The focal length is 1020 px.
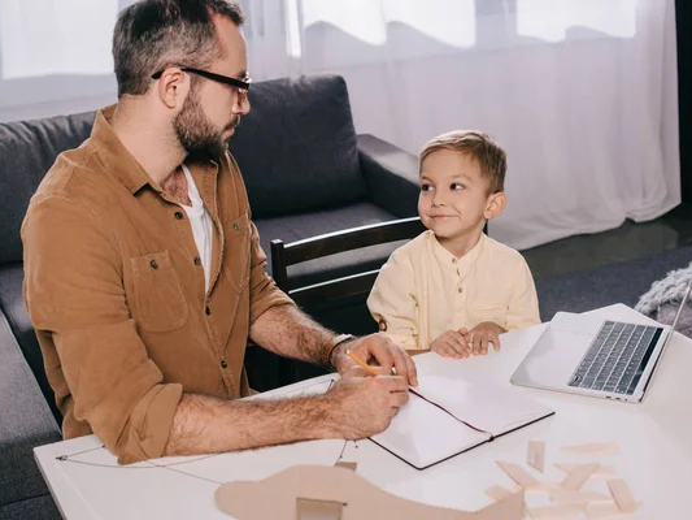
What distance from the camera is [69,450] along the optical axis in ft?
4.99

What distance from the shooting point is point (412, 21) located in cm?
420

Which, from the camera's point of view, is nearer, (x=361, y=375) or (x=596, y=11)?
(x=361, y=375)

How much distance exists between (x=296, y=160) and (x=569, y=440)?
2250mm

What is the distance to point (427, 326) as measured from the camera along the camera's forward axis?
2080 millimetres

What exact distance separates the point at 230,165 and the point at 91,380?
67 centimetres

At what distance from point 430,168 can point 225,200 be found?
417mm

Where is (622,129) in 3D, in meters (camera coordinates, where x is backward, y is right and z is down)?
(-4.82, 1.31, -0.62)

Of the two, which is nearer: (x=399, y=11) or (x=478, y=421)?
(x=478, y=421)

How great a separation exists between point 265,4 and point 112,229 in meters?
2.32

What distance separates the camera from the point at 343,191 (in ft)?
12.0

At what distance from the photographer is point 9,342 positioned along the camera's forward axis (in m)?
2.63

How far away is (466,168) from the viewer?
80.7 inches

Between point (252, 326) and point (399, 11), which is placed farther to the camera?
point (399, 11)

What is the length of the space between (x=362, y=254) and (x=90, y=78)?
49.3 inches

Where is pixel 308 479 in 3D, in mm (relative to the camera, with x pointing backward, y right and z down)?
(-1356, -50, 291)

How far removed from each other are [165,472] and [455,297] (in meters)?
0.80

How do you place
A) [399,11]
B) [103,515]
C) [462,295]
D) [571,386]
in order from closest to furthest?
[103,515] < [571,386] < [462,295] < [399,11]

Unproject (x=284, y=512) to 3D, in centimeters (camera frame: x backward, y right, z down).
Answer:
(-132, -8, 33)

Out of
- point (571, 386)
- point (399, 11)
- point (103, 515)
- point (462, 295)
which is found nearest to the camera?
point (103, 515)

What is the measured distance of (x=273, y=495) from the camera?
1345 millimetres

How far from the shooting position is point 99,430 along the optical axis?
1514 millimetres

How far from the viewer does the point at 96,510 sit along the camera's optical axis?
4.45 feet
